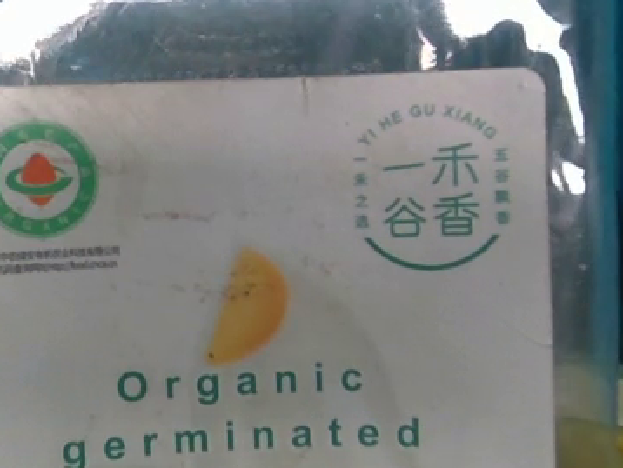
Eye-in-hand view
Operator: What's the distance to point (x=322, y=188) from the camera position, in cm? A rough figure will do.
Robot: 6 cm
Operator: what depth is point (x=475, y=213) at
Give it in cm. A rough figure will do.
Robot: 6 cm
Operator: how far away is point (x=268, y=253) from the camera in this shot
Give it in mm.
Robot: 63 mm
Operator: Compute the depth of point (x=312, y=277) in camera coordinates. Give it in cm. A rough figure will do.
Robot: 6 cm
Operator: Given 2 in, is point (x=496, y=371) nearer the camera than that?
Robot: no
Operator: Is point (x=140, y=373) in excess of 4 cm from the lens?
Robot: yes
